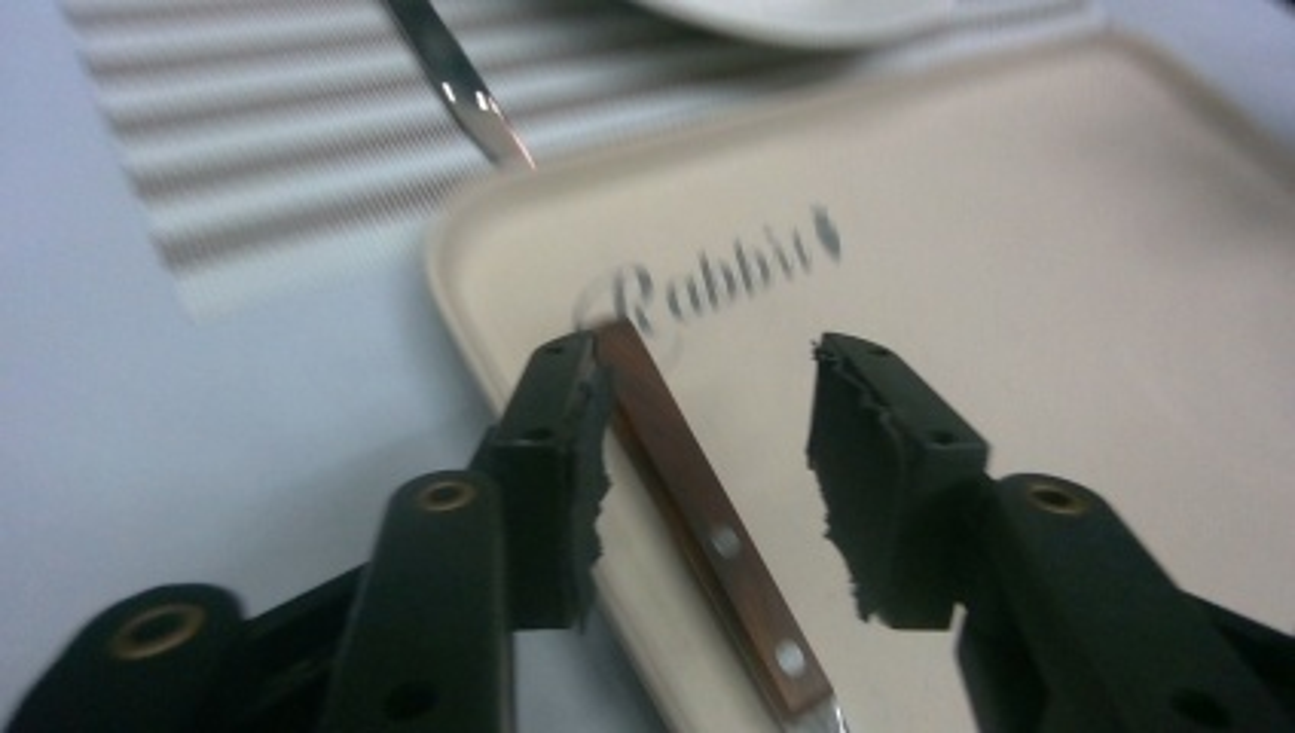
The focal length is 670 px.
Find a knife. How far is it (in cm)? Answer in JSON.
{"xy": [649, 423], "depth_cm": 15.7}
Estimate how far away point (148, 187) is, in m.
0.17
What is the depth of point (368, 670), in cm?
5.0
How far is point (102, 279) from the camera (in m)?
0.15
